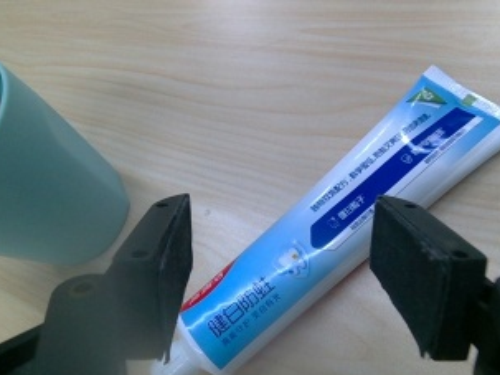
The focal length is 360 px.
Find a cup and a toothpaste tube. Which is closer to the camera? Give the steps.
Cup: at (14, 194), depth: about 15.1 cm
Toothpaste tube: at (446, 128), depth: about 17.4 cm
Depths: 15.1 < 17.4
Answer: cup
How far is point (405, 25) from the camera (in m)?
0.224
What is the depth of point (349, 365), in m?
0.161
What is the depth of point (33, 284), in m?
0.228
